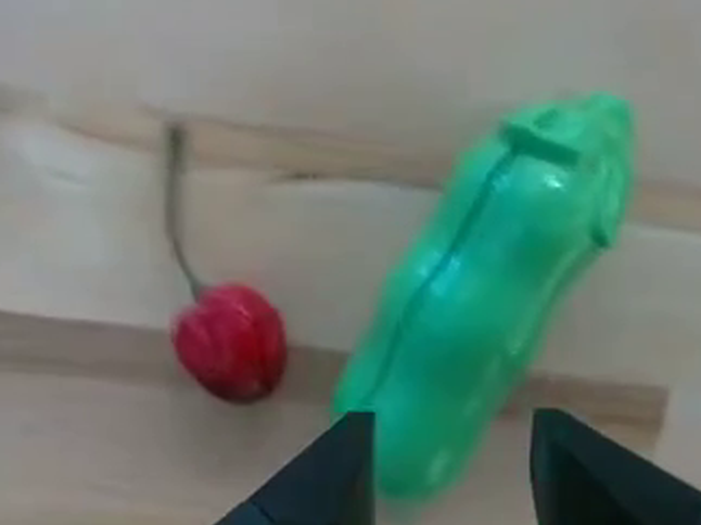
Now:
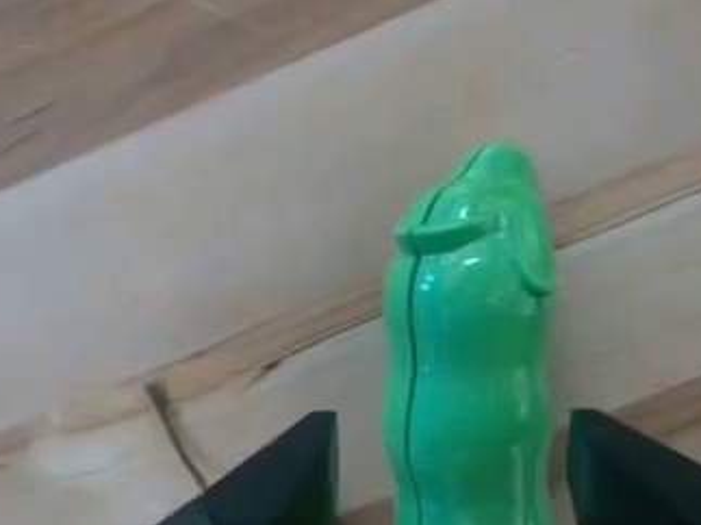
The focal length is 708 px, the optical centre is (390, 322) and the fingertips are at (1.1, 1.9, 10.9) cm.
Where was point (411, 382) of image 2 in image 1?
[436, 266]
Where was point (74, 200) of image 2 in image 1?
out of view
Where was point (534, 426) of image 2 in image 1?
[516, 361]
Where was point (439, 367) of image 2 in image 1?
[472, 266]
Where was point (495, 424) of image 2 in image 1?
[487, 342]
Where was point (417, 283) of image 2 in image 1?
[494, 176]
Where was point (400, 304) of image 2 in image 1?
[469, 189]
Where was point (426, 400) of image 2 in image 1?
[445, 289]
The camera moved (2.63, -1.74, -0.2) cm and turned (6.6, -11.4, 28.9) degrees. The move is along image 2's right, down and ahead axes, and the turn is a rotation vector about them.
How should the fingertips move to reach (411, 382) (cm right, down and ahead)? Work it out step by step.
In image 1: (436, 266)
Lens distortion: small
Without the rotation = (436, 266) rotated by (-6.6, 11.4, -28.9) degrees = (561, 293)
Parallax in x = 561 − 411 = 150 px
Pixels from centre = 561 − 390 = 171 px
Depth = (focal length × move right − pixels from centre × move ahead) ÷ parallax = (708 × 2.63 − 171 × (-0.2)) ÷ 150 = (1862.04 − (-34.2)) ÷ 150 = 1896.24 ÷ 150 = 12.6 cm
Right of the camera = (x − centre x) × depth ÷ focal length = (411 − 390) × 12.6 ÷ 708 = 0.4 cm
Down from the camera = (y − centre y) × depth ÷ focal length = (382 − 322) × 12.6 ÷ 708 = 1.1 cm
Offset = (right, down, depth) − fingertips = (0.4, 1.1, 12.6) − (1.1, 1.9, 10.9) = (-0.7, -0.8, 1.7) cm
Between the fingers? no
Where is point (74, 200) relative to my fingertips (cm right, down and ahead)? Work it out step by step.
In image 1: out of view, so can't triangulate
Estimated depth ≈ 14.3 cm
Right of the camera = (x − centre x) × depth ÷ focal length = (74 − 390) × 14.3 ÷ 708 = -6.4 cm
Down from the camera = (y − centre y) × depth ÷ focal length = (200 − 322) × 14.3 ÷ 708 = -2.5 cm
Offset = (right, down, depth) − fingertips = (-6.4, -2.5, 14.3) − (1.1, 1.9, 10.9) = (-7.5, -4.4, 3.4) cm
Between the fingers? no
